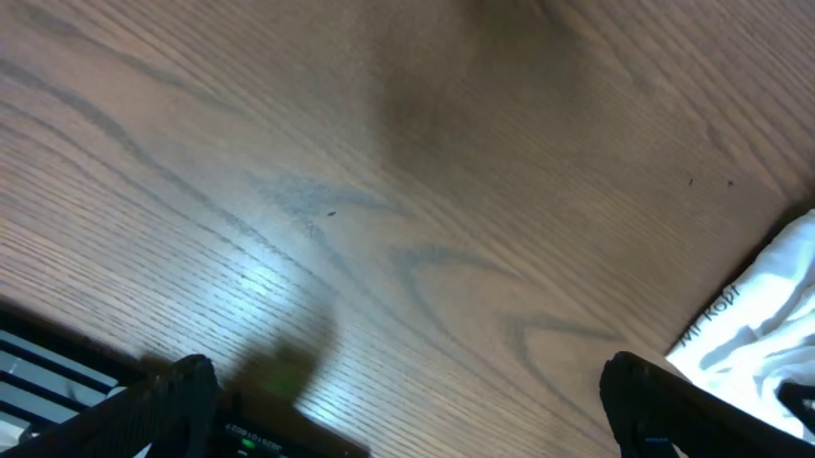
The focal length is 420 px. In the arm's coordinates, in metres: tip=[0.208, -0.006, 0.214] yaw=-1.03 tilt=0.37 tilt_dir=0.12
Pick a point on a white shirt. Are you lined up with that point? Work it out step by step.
White shirt: at (764, 325)
Where the gripper would land: (362, 238)
Error right in the image ~ 0.347 m
Error up in the image ~ -0.077 m
Image right, in the arm's axes = (cos(yaw), sin(yaw)) = (cos(-1.03), sin(-1.03)) = (0.515, -0.857)
Image up, in the arm's axes = (-sin(yaw), cos(yaw)) = (0.857, 0.515)
Move = error right * image right + error up * image up = 0.347 * (0.515, -0.857) + (-0.077) * (0.857, 0.515) = (0.113, -0.337) m
New position = tip + move = (0.208, -0.006) + (0.113, -0.337) = (0.321, -0.343) m
Distance to move = sqrt(0.113**2 + (-0.337)**2) = 0.355 m
Lined up (within 0.02 m)? 0.355 >= 0.02, so no
